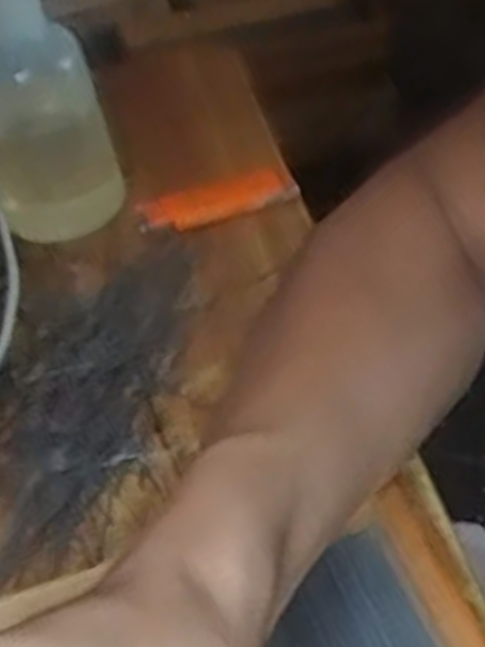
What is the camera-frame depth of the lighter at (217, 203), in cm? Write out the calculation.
Edge pixels: (142, 222), (295, 181)
Actual size across the view ≈ 7.8 cm
Apparent size = √((295 − 142)² + (222 − 181)²) = 158 px
Focal length ≈ 1020 px
Depth = focal length × actual size ÷ apparent size = 1020 × 7.8 ÷ 158 = 50.4 cm
